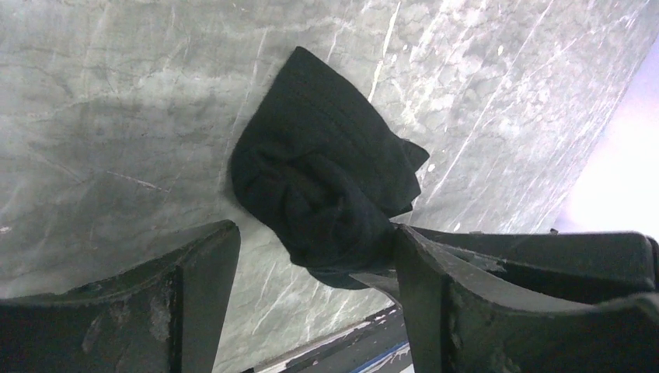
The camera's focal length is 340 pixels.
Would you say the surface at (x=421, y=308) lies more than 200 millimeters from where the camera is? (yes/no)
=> No.
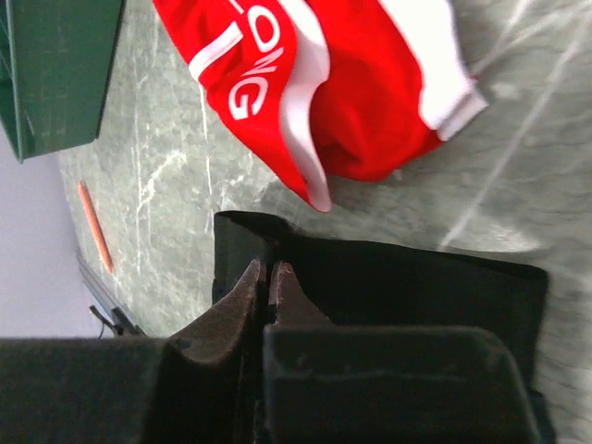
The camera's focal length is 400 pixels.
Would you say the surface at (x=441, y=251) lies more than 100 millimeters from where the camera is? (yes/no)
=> Yes.
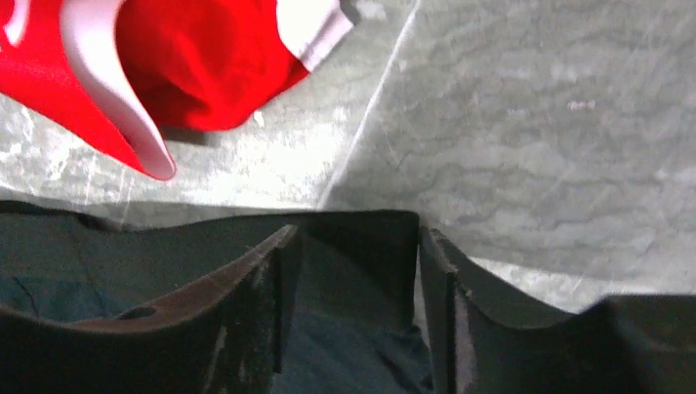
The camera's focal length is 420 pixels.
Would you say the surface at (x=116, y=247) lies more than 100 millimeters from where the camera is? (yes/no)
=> Yes.
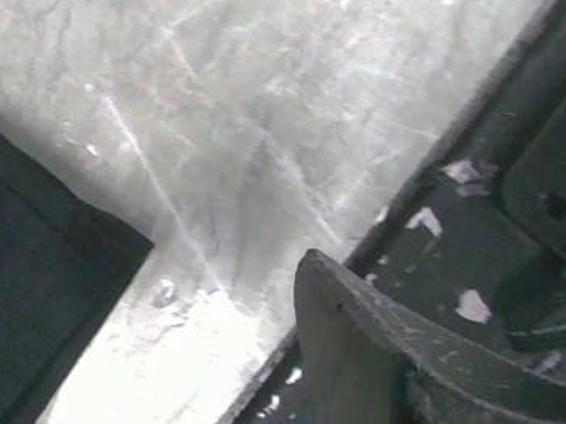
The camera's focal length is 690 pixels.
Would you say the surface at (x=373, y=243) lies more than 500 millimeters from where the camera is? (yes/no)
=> No.
